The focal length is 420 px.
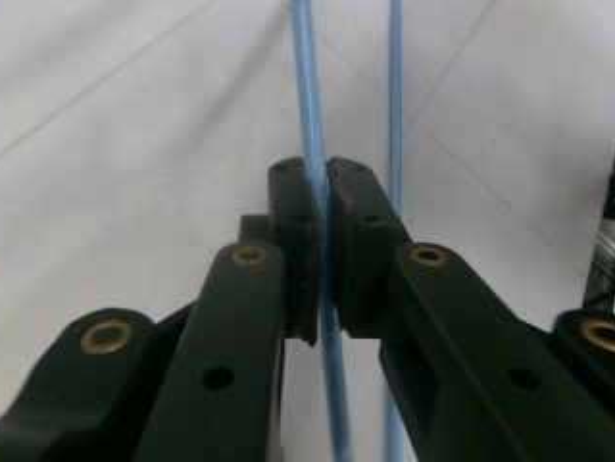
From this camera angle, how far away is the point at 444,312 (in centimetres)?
6.5

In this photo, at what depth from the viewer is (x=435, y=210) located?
6.72 inches

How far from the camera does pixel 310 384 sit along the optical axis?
0.414 ft

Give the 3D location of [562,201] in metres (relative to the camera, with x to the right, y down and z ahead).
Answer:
(0.122, -0.014, 0.206)

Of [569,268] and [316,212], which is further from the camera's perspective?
[569,268]

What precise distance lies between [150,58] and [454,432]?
14.1 cm

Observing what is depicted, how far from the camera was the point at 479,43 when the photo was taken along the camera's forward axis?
0.727 ft

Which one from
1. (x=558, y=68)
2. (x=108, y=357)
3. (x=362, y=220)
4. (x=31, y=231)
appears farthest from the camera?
(x=558, y=68)

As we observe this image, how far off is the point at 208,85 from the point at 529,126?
163 millimetres

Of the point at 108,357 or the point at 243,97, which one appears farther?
the point at 243,97

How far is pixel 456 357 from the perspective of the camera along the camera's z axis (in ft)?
0.186

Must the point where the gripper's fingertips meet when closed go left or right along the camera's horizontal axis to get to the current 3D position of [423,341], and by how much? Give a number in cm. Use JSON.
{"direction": "right", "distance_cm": 1.9}

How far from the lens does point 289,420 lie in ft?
0.394

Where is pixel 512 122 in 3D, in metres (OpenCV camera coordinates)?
(0.101, -0.054, 0.210)

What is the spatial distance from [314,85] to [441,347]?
0.414 ft

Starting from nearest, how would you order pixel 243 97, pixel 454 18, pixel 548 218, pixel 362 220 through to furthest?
1. pixel 362 220
2. pixel 243 97
3. pixel 548 218
4. pixel 454 18

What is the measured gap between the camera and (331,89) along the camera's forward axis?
169mm

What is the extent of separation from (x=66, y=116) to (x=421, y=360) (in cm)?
11.9

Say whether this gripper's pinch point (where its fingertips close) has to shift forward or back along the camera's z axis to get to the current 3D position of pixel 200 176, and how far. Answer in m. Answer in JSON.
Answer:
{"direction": "forward", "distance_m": 0.026}

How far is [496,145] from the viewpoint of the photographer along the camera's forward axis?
0.657 ft

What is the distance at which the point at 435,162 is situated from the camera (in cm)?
17.9

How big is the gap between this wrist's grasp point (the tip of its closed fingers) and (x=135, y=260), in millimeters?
51

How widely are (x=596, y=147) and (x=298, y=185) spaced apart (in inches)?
8.12

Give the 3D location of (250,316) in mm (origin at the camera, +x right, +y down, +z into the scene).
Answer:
(-9, 13, 63)

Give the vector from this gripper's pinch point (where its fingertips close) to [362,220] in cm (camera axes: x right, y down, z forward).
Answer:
(1.2, 0.2, -2.1)

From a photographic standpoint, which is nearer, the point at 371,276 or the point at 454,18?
the point at 371,276
